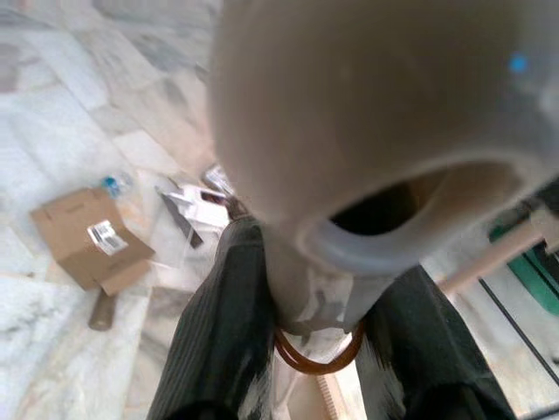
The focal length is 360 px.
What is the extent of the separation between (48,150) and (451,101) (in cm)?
107.7

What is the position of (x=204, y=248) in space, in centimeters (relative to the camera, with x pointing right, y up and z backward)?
(-20.5, -10.4, -94.2)

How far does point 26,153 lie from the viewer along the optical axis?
0.886 meters

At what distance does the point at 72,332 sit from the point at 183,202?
381 millimetres

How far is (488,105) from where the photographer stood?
0.048 metres

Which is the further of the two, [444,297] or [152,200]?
[152,200]

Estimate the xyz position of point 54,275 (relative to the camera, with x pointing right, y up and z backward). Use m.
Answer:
(-0.492, -0.143, -0.765)

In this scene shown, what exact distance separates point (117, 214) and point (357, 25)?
3.011 feet

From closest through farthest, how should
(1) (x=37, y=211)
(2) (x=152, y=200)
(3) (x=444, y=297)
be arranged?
1. (3) (x=444, y=297)
2. (1) (x=37, y=211)
3. (2) (x=152, y=200)

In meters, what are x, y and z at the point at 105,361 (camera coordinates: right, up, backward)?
(-0.357, -0.308, -0.715)

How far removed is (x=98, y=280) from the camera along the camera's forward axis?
742 millimetres

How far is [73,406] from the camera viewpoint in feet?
2.153

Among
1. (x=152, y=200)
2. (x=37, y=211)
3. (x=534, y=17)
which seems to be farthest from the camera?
(x=152, y=200)

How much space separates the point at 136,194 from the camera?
0.944m

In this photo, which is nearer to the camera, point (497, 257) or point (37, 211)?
point (37, 211)

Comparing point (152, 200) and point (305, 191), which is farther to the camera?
point (152, 200)

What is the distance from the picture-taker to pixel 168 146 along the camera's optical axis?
3.560 feet

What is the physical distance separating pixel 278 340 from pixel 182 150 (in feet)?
3.579

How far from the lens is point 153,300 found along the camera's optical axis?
817 mm

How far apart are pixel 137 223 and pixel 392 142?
93.4 centimetres

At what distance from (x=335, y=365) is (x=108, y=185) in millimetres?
930

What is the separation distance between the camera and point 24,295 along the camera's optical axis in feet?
2.373

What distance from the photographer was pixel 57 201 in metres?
0.797
